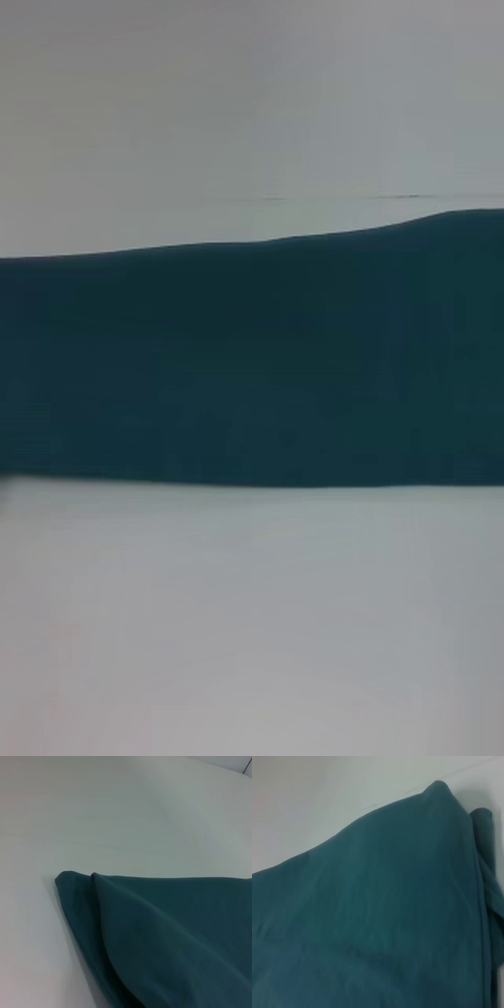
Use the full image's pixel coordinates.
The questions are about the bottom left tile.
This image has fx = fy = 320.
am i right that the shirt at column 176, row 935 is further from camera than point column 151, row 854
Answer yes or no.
no
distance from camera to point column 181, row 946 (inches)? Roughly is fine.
12 inches
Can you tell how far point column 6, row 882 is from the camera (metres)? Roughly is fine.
0.29 metres
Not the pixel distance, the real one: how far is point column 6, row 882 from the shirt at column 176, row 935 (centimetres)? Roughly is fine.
17 centimetres
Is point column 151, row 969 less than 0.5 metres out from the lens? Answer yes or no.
yes
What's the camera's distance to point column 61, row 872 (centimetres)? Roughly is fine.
32 centimetres
